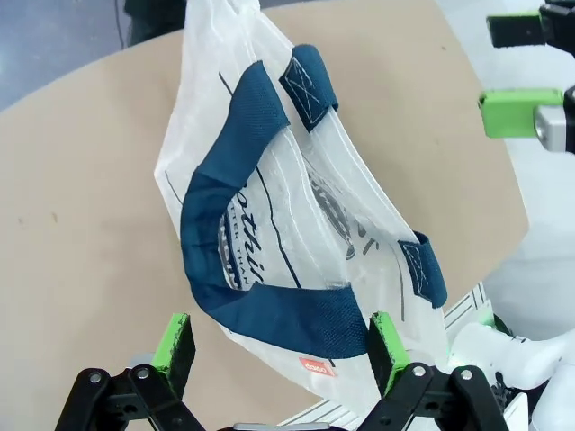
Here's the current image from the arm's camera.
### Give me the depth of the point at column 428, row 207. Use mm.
557 mm

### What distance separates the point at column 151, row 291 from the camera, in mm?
384 mm

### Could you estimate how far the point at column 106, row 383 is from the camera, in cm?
8.9 cm

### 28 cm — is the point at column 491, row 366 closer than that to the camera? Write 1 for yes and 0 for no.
0

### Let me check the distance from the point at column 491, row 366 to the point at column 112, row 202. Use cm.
83.8 cm

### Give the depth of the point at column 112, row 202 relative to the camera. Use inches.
14.7 in

